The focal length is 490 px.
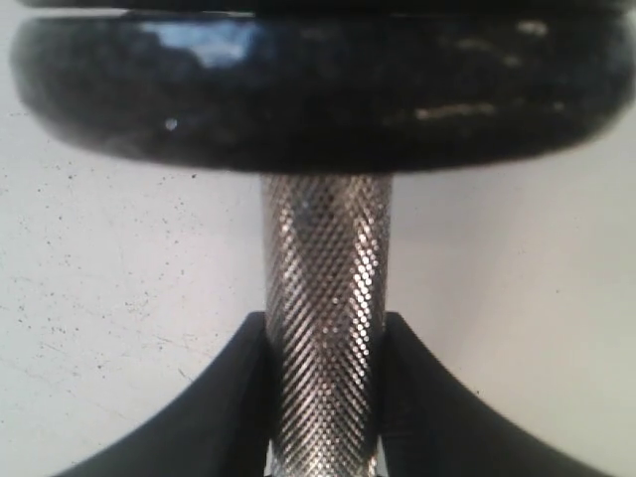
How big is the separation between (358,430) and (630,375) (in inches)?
4.98

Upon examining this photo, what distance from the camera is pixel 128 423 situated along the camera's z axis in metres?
0.182

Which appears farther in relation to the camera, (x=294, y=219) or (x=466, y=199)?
(x=466, y=199)

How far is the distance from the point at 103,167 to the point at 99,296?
0.046 m

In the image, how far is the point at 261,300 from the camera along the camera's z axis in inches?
6.75

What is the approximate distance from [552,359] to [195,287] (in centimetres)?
12.6

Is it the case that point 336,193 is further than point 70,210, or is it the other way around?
point 70,210

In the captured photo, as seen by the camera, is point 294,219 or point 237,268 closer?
point 294,219

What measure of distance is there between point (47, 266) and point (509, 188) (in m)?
0.160

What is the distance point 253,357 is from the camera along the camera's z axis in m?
0.088

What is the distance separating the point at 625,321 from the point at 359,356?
12.2cm

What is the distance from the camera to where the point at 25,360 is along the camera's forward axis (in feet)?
0.591

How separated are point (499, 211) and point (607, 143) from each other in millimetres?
39

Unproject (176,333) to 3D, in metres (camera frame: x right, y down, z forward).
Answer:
(-0.050, 0.042, 0.175)

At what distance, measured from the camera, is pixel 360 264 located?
9.1cm

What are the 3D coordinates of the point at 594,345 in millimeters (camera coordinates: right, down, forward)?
(95, 44, 169)

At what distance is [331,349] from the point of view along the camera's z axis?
0.297ft

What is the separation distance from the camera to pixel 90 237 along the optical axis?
0.171 m

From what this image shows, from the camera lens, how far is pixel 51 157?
0.547 ft

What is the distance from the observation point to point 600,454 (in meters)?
0.176

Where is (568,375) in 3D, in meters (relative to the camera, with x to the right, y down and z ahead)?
(0.087, 0.055, 0.171)
